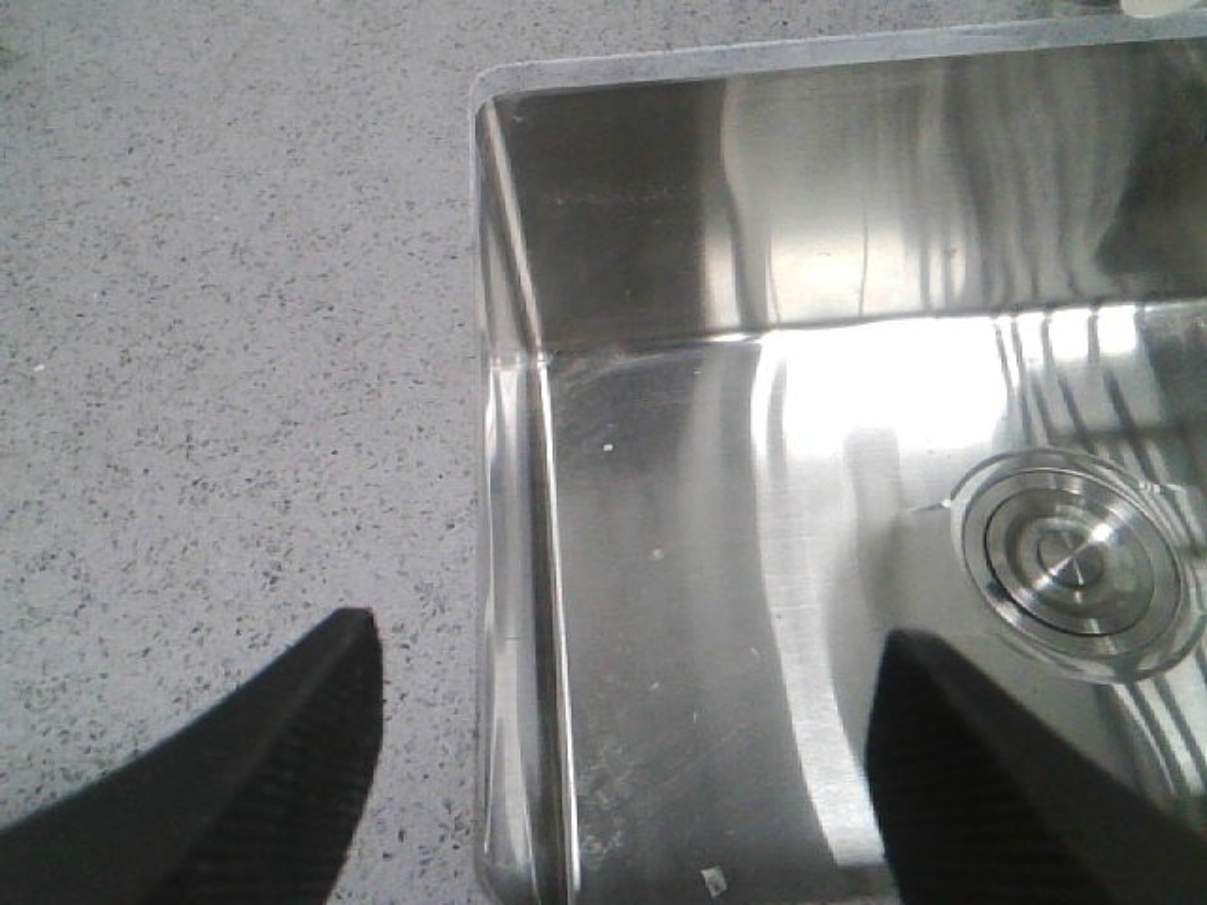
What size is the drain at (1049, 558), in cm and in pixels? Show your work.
Physical size ≈ 11.3 cm
Edges: (967, 569), (1173, 543)
Size in pixels = √((1173 − 967)² + (569 − 543)²) = 208 px
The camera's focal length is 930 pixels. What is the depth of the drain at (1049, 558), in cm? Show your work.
Distance = focal length × physical size / size in pixels = 930 × 11.3 / 208 = 50.5 cm
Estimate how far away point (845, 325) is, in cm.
56.9
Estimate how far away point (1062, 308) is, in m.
0.575
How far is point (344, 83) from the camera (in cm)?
40.6
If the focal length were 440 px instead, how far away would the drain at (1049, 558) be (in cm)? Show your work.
Distance = focal length × physical size / size in pixels = 440 × 11.3 / 208 = 23.9 cm
